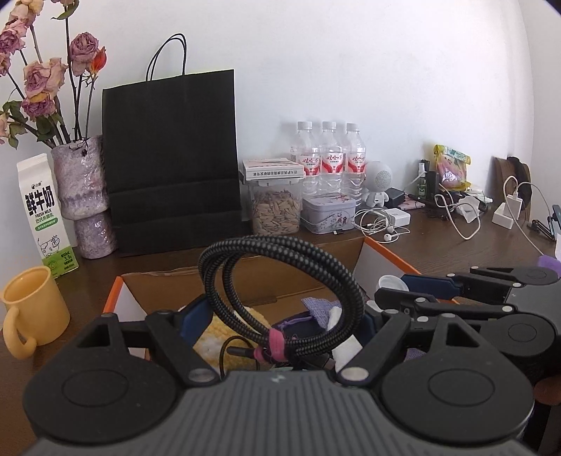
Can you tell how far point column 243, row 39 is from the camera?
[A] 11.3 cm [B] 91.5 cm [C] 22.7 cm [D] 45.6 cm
[D] 45.6 cm
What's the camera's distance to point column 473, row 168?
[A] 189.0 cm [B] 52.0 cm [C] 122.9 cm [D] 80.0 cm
[D] 80.0 cm
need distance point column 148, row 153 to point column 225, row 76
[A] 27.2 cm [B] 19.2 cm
[B] 19.2 cm
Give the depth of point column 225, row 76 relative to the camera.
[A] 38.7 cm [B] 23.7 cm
[A] 38.7 cm
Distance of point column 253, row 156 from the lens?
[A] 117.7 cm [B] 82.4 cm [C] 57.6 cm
[C] 57.6 cm
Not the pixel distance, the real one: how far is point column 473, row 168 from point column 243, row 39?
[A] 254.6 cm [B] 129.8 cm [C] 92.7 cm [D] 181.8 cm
[C] 92.7 cm
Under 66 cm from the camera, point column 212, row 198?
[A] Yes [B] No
[A] Yes
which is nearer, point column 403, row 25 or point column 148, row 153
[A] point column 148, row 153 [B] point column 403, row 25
[A] point column 148, row 153
